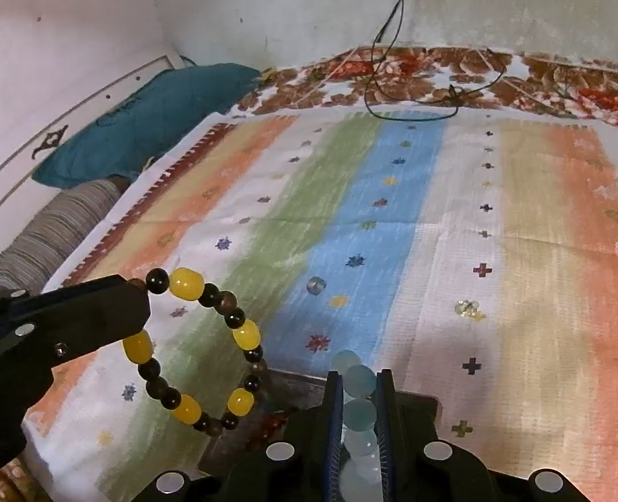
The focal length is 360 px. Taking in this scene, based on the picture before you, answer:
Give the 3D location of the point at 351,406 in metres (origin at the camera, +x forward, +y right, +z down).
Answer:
(0.111, 0.013, 0.052)

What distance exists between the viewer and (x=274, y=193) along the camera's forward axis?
0.560m

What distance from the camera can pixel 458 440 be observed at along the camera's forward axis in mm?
220

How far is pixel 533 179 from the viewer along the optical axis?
1.422 feet

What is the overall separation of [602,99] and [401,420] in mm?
894

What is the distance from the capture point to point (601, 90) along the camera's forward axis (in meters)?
0.574

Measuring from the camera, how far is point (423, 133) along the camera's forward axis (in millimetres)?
606

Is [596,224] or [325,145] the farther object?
[325,145]

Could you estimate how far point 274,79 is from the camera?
3.356ft

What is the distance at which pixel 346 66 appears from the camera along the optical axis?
3.081 feet

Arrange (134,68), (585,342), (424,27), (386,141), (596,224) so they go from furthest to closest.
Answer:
(134,68) → (424,27) → (386,141) → (596,224) → (585,342)

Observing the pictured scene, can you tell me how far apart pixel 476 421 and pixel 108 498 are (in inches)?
13.36

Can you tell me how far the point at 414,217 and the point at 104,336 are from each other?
39.0 centimetres

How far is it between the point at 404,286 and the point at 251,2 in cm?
110.5

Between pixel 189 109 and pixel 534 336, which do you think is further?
pixel 189 109

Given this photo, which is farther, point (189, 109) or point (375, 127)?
point (189, 109)

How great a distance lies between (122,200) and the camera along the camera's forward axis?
709 millimetres

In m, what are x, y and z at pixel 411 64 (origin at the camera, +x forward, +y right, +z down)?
(0.865, 0.260, -0.528)

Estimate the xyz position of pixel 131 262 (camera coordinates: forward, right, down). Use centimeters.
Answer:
(52.7, -28.8, 1.0)

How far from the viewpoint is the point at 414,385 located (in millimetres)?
267

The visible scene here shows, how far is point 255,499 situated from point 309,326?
286 mm

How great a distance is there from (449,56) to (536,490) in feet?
3.328

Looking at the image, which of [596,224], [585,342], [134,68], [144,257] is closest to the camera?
[585,342]
